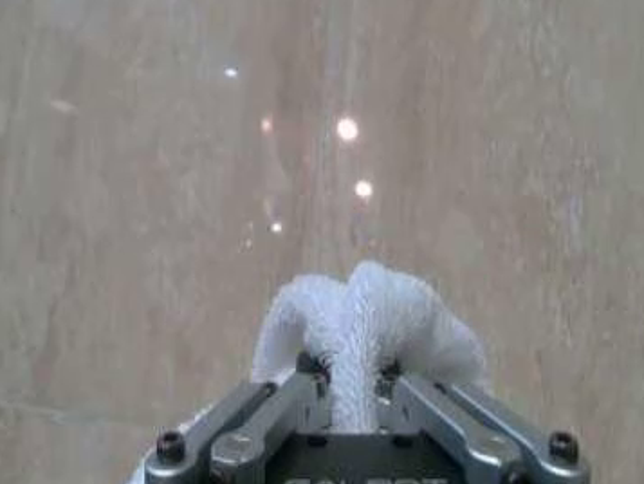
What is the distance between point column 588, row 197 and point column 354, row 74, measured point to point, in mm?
140 millimeters.
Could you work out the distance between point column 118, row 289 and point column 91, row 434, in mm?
63 millimeters.
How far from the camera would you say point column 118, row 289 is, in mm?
350 millimeters.
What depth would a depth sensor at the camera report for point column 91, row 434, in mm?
341 millimeters.
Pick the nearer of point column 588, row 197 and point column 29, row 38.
Point column 588, row 197.
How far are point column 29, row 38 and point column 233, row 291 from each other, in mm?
199 millimeters.
